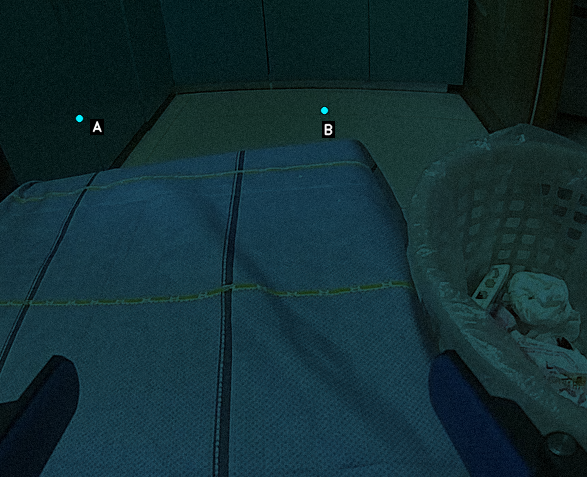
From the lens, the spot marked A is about 101.9 cm away.
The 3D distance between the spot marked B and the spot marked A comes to 91.4 cm.
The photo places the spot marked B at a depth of 157.3 cm.
